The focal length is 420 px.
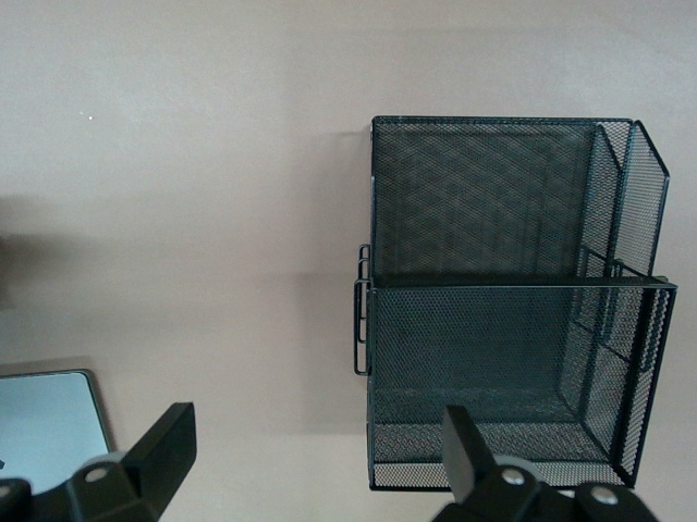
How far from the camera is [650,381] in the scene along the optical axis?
366 mm

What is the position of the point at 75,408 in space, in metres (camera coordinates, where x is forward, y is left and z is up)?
(0.527, 0.348, -0.184)

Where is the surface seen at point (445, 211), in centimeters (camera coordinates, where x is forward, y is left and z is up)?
(46.9, -10.5, 5.7)

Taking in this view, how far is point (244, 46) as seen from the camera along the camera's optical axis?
16.79 inches

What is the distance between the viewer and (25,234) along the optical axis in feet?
1.564

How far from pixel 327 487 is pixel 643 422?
1.270ft

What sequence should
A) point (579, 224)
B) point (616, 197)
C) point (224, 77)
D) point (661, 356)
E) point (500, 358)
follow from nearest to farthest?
1. point (661, 356)
2. point (616, 197)
3. point (224, 77)
4. point (579, 224)
5. point (500, 358)

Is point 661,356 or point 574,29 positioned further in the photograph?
point 574,29

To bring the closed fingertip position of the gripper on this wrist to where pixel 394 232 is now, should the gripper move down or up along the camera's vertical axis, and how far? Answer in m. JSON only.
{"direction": "up", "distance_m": 0.094}

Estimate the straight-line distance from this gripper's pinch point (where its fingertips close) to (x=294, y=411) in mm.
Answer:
400

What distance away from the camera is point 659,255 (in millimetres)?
482

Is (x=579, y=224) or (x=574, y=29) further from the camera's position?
(x=579, y=224)

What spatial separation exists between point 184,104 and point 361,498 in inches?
21.29

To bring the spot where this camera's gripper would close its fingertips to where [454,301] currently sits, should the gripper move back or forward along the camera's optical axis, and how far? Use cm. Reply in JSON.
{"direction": "forward", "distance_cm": 18.7}

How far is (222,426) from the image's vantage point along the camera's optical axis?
1.781 feet

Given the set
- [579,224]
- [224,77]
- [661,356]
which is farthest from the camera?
[579,224]

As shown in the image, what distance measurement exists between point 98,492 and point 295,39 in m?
0.430

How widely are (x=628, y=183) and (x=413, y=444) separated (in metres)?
0.320

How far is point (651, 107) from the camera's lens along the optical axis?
0.441 meters

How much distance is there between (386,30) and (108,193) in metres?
0.345

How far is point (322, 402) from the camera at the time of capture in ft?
1.751

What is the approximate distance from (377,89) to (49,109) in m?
0.347

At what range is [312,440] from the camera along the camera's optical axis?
0.548 meters

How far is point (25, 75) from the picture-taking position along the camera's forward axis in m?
0.433

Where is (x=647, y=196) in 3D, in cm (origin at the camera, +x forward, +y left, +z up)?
(36.3, -25.8, 5.8)

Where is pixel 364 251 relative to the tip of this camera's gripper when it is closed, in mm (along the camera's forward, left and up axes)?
(318, -26, 72)

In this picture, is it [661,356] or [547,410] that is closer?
[661,356]
